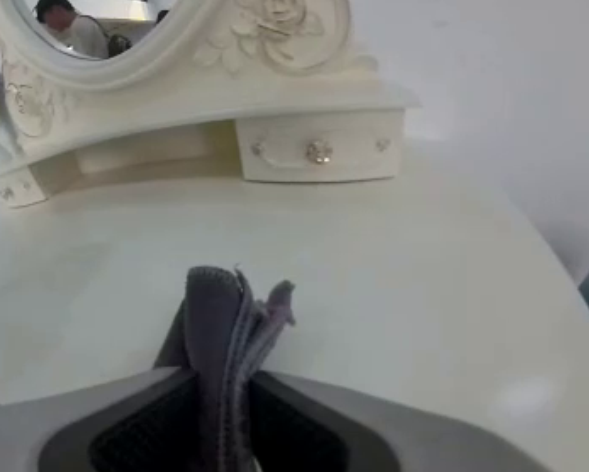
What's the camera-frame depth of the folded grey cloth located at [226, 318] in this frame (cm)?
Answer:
10.2 centimetres
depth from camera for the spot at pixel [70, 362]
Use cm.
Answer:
12.0 centimetres
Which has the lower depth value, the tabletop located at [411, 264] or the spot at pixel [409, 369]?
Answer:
The spot at pixel [409, 369]
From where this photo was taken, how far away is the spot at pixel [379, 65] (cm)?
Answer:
31.1 centimetres
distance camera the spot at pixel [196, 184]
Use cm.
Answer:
30.6 centimetres
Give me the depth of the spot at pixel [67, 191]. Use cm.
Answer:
34.3 centimetres
